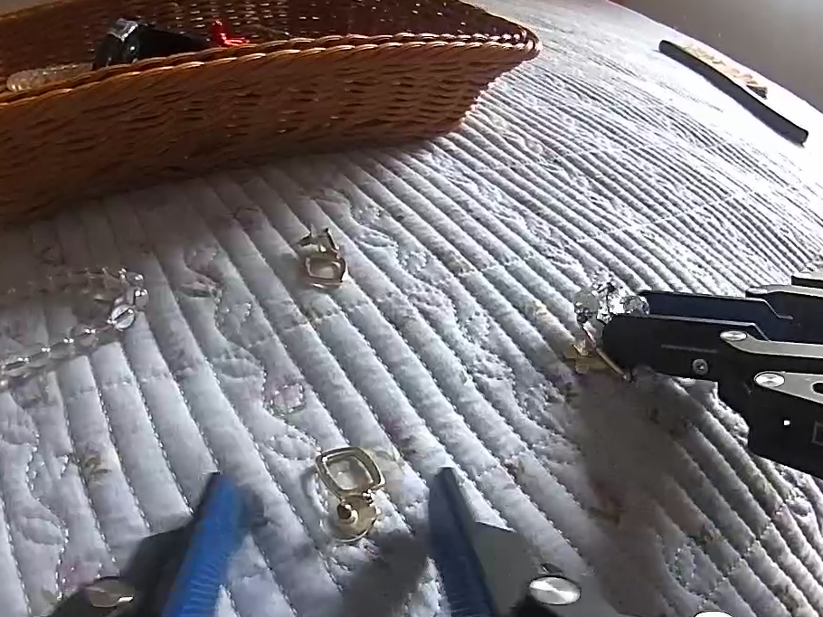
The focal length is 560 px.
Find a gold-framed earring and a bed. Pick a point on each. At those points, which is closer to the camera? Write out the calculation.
Gold-framed earring: pixel (347, 492), depth ≈ 12.8 cm
Bed: pixel (426, 313), depth ≈ 17.2 cm
Compare the depths: 12.8 < 17.2
Closer to the camera: gold-framed earring
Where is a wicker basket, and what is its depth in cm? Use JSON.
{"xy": [208, 105], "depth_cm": 18.1}
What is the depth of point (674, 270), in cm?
20.5
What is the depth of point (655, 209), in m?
0.24
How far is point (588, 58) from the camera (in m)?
0.48
